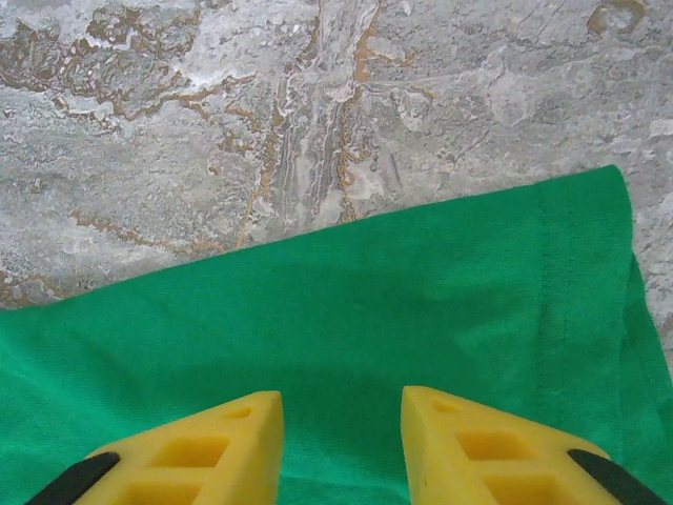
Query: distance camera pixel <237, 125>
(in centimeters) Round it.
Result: Pixel <237, 125> sits about 15 cm away.
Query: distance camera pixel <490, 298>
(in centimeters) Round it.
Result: Pixel <490, 298> sits about 12 cm away.
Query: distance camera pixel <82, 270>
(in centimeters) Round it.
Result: Pixel <82, 270> sits about 16 cm away.
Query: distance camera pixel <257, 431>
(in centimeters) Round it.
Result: Pixel <257, 431> sits about 7 cm away.
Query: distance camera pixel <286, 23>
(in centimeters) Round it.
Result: Pixel <286, 23> sits about 14 cm away.
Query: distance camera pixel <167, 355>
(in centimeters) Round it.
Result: Pixel <167, 355> sits about 14 cm away.
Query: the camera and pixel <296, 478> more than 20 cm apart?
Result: no
